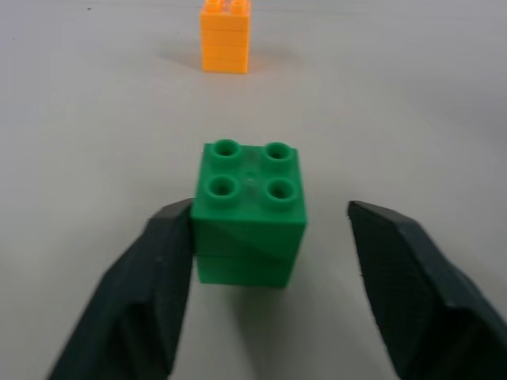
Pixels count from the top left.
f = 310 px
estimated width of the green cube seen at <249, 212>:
31 millimeters
